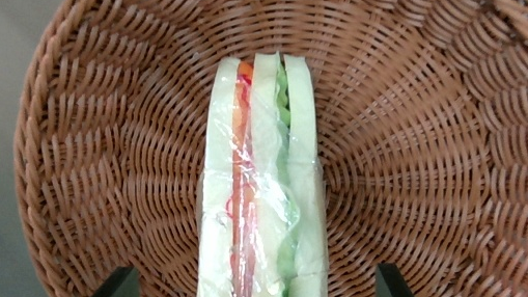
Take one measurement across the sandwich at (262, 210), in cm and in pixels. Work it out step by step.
True size: about 5.0 cm
Opposite edges: (202, 208), (325, 214)
Size in the image = sqrt((325 - 202)^2 + (214 - 208)^2) = 123 px
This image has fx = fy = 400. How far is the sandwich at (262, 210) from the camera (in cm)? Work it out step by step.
Distance from the camera = focal length * true size / size in the image = 400 * 5.0 / 123 = 16.3 cm
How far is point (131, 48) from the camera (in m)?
0.221
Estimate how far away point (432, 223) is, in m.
0.227
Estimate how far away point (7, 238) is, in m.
0.286
